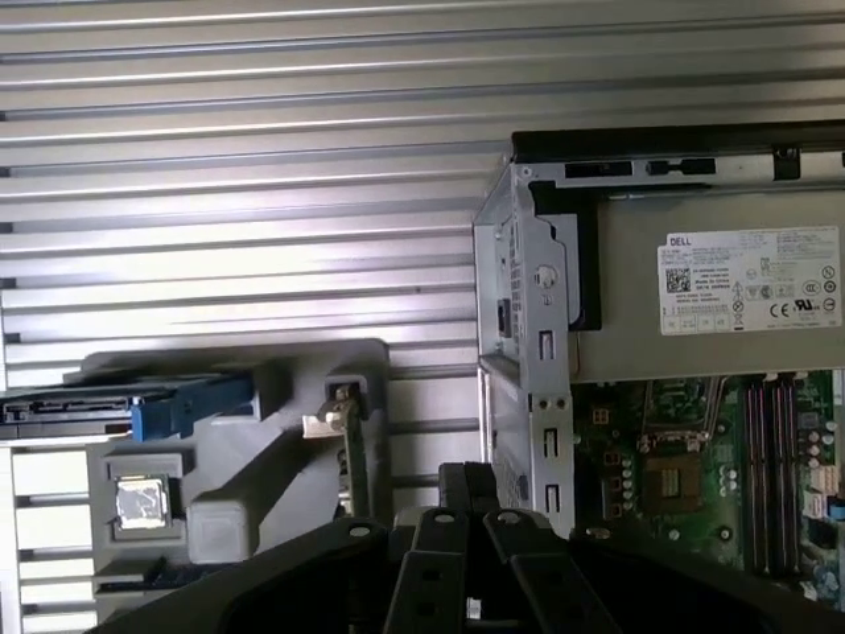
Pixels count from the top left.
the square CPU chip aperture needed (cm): 3.6
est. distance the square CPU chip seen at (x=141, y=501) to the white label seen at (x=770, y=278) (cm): 39.6
